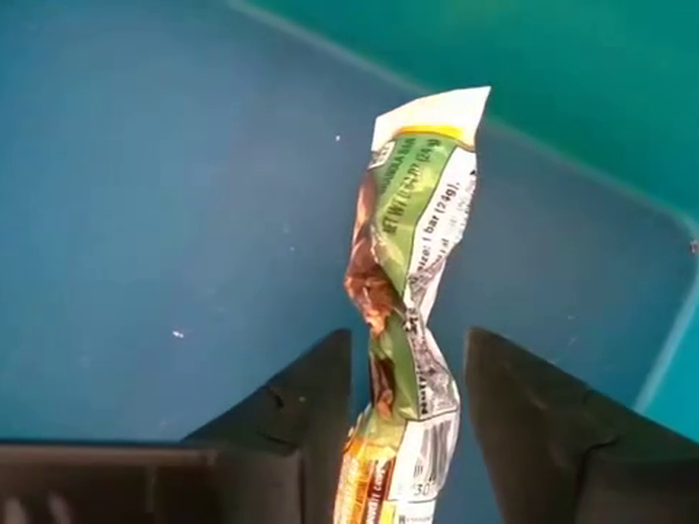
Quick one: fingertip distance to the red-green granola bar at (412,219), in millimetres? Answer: 31 millimetres
